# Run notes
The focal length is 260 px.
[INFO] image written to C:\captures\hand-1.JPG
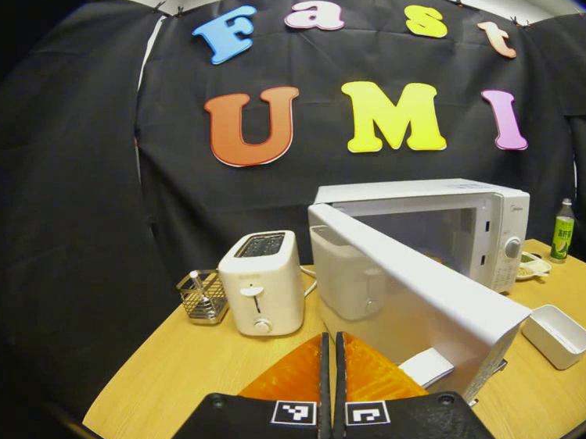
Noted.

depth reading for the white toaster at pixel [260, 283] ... 15 in.
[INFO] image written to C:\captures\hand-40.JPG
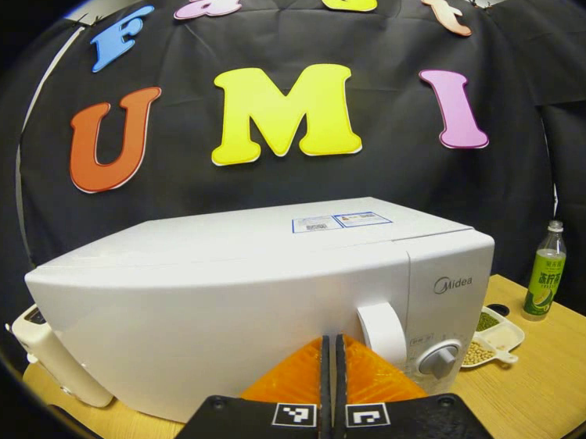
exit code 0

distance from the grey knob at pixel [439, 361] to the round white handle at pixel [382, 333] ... 3 in.
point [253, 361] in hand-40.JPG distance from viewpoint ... 5 in.
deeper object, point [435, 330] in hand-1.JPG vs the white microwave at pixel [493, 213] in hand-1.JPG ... The white microwave at pixel [493, 213] in hand-1.JPG.
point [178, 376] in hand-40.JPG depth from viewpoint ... 5 in.
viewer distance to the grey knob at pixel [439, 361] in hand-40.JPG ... 5 in.
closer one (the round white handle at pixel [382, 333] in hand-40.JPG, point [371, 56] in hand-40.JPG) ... The round white handle at pixel [382, 333] in hand-40.JPG.
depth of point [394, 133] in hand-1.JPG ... 28 in.
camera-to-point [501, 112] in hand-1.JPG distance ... 24 in.
